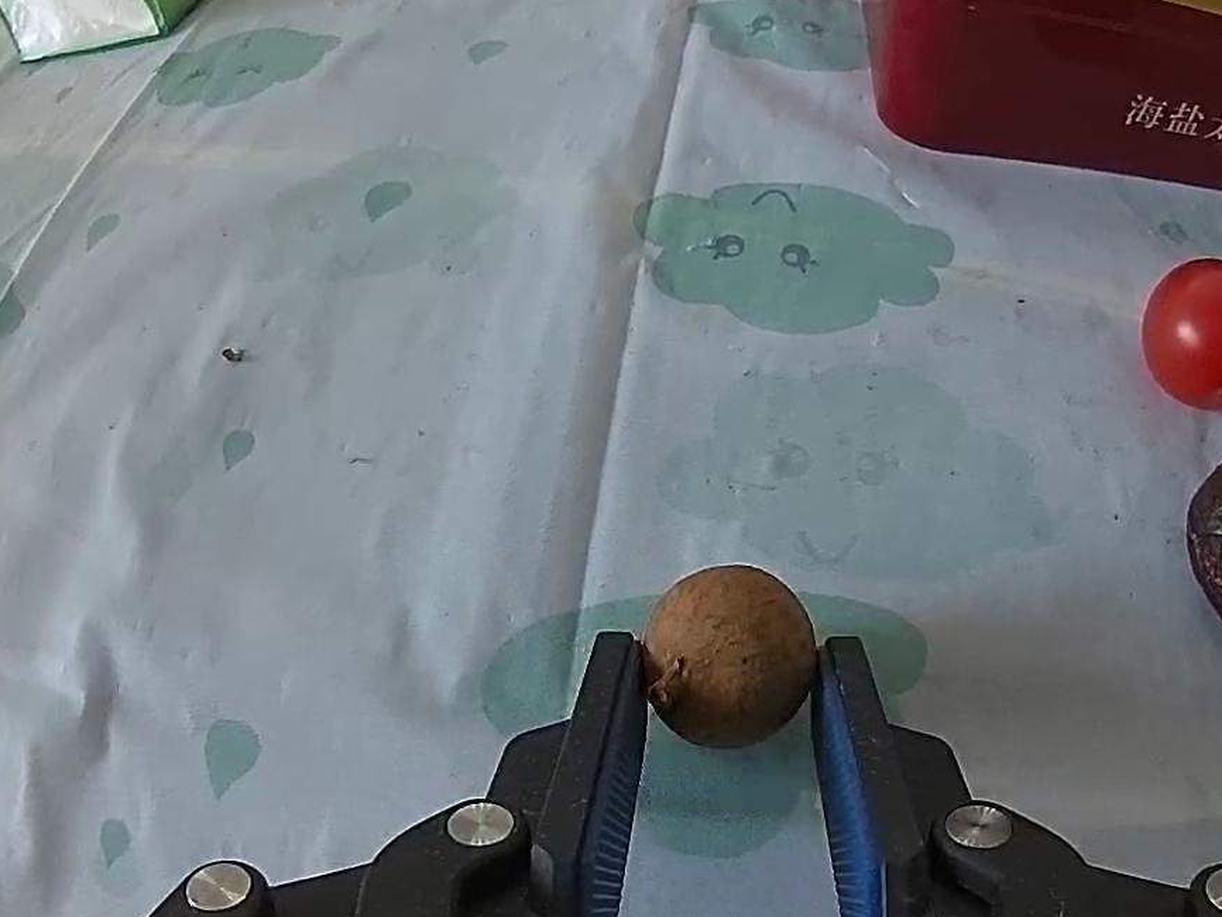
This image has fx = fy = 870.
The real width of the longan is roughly 2.4 cm.
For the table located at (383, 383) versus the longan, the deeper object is the table.
